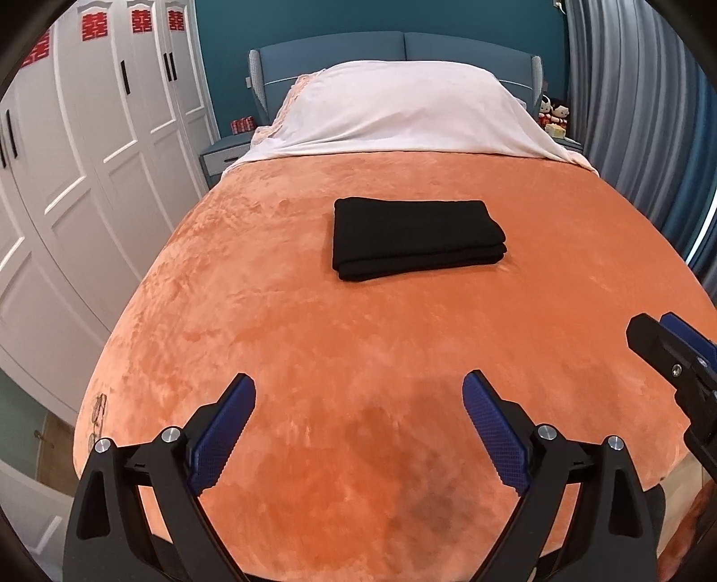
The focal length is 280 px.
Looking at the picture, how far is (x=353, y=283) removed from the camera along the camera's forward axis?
442mm

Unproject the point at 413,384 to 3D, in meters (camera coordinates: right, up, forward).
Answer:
(0.065, -0.100, 0.315)

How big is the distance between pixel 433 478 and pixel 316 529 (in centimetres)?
13.0

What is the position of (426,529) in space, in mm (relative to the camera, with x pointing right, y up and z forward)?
(66, -224, 197)

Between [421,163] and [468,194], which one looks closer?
[468,194]

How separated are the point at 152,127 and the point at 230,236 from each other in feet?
3.818

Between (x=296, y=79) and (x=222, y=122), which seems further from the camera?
(x=222, y=122)

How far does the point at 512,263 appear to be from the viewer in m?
0.453

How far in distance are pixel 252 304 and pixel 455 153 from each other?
89.7cm

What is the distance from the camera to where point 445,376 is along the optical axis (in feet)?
1.049

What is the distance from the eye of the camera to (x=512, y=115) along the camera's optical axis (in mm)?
855

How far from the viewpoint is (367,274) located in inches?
17.33

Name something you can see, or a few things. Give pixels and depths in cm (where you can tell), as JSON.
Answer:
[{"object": "white sheet", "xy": [403, 117], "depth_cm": 88.1}, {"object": "black pants", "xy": [417, 237], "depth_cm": 46.0}, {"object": "orange bed cover", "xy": [314, 358], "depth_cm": 34.7}, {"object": "blue headboard", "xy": [403, 49]}]

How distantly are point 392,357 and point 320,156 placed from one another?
2.782 ft

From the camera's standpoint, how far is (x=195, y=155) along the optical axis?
1.394m

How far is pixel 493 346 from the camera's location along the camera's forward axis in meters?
0.342

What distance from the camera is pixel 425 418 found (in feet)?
0.935
